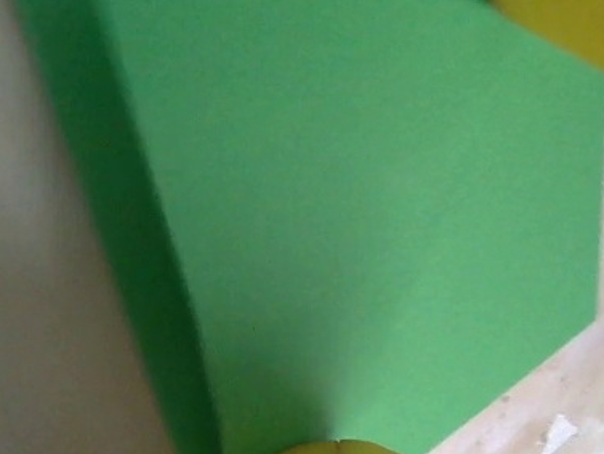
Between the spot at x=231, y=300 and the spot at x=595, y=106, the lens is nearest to the spot at x=231, y=300.
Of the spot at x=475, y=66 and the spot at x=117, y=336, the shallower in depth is the spot at x=117, y=336.
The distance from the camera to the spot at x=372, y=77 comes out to 3.3 in.
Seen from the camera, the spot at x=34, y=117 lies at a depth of 2.4 in.
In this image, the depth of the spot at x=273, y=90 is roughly 3.0 in.
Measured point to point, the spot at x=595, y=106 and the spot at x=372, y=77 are 2.1 in apart.
